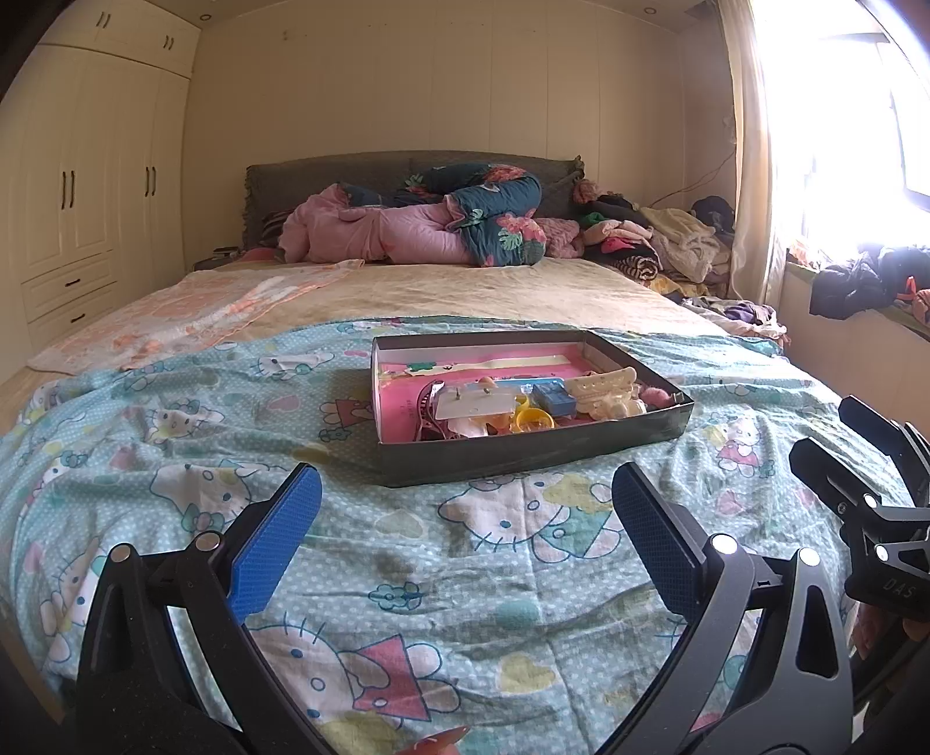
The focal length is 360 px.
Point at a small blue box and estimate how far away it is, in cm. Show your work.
Pixel: (550, 396)
Edges: (532, 399), (574, 398)
Apparent span = sqrt((574 - 532)^2 + (399 - 398)^2) = 42 px
True span: about 4.0 cm
Distance = focal length * true span / apparent span = 360 * 4.0 / 42 = 34.3 cm
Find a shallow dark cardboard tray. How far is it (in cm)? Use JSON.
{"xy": [411, 462], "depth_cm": 24.2}
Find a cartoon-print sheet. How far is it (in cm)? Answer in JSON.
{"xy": [501, 606], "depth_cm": 16.3}
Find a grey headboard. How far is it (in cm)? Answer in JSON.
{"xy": [276, 187], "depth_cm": 181.1}
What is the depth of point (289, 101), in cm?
172.9
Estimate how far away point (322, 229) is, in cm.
135.8
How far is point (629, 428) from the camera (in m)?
0.283
